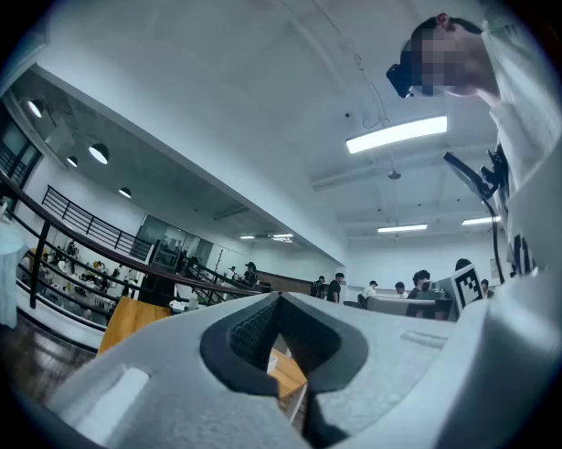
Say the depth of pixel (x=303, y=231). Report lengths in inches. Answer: 115.4 in
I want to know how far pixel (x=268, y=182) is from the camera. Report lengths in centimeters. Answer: 233.2 cm
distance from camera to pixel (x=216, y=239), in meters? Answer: 5.651 m
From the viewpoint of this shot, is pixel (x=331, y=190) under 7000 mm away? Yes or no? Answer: yes
